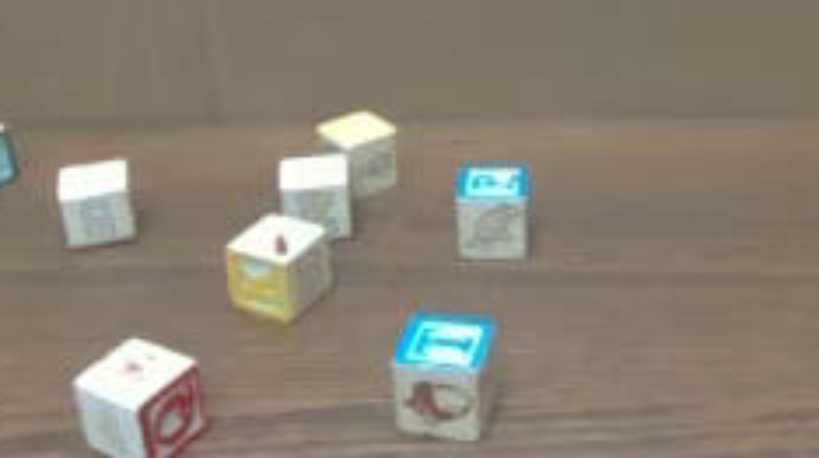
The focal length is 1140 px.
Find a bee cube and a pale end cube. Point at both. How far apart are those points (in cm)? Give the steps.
Bee cube: pixel (439, 372), depth: about 38.1 cm
Pale end cube: pixel (138, 389), depth: about 37.6 cm
Offset in the image plane: about 10.0 cm
Depth offset = 38.1 - 37.6 = 0.5 cm
Distance = sqrt(offset in the image plane^2 + depth offset^2) = sqrt(10.0^2 + 0.5^2) = 10.0 cm
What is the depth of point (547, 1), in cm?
60.9
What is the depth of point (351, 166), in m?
0.546
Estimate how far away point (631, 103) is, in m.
0.628
